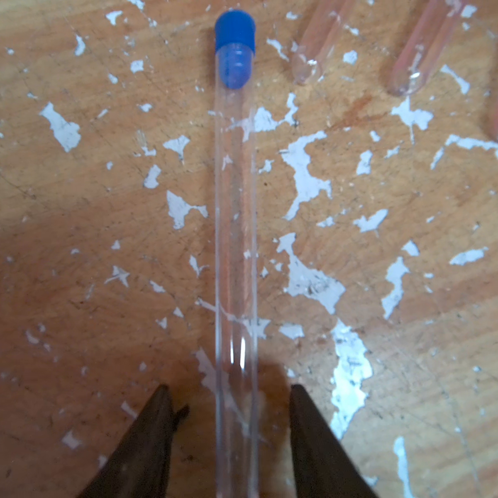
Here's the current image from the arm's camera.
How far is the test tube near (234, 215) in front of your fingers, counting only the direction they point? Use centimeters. 3.3 centimeters.
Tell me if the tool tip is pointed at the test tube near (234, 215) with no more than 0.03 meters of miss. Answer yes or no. No.
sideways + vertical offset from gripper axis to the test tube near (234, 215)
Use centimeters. Right 0.2 centimeters, up 5.0 centimeters.
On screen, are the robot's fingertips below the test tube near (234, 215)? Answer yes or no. Yes.
